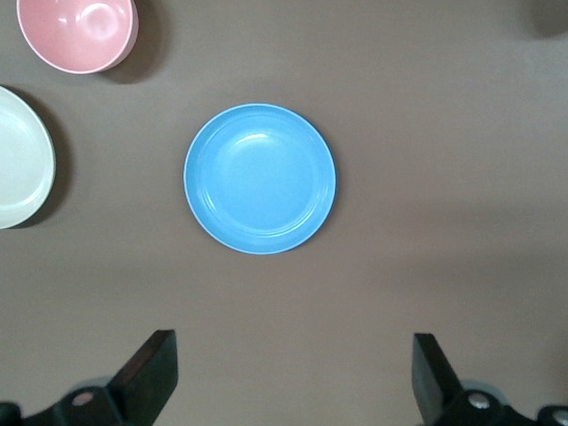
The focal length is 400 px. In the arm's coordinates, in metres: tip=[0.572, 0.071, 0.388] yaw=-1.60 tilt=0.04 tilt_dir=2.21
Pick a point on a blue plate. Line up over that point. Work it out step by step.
Blue plate: pixel (258, 166)
Going straight down, the gripper lands at: (322, 202)
Gap right in the image ≈ -0.085 m
Gap up in the image ≈ 0.049 m
Image right, in the arm's axes = (cos(yaw), sin(yaw)) = (cos(-1.60), sin(-1.60)) = (-0.029, -1.000)
Image up, in the arm's axes = (-sin(yaw), cos(yaw)) = (1.000, -0.029)
Move = gap right × image right + gap up × image up = -0.085 × (-0.029, -1.000) + 0.049 × (1.000, -0.029) = (0.051, 0.084) m
New position = tip + move = (0.572, 0.071) + (0.051, 0.084) = (0.623, 0.155) m
Length of the move = √(0.051² + 0.084²) = 0.098 m
Lined up before moving (within 0.02 m)? 0.098 ≥ 0.02, so no
